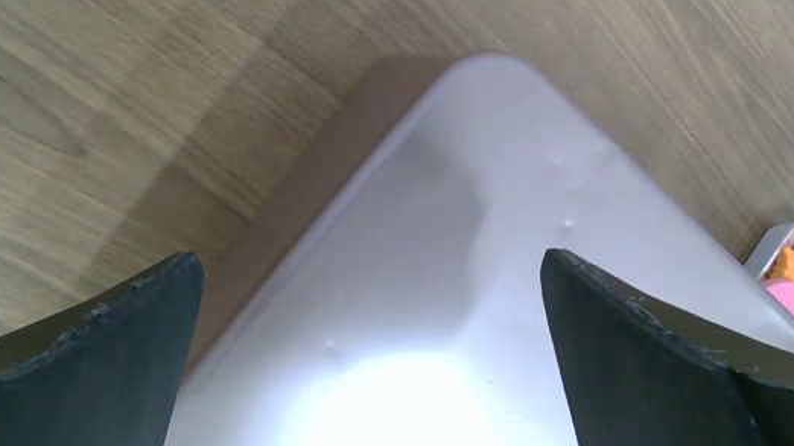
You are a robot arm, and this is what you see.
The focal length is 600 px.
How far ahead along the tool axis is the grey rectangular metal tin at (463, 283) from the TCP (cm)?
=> ~0.9 cm.
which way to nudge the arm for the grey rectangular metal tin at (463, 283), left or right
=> Right.
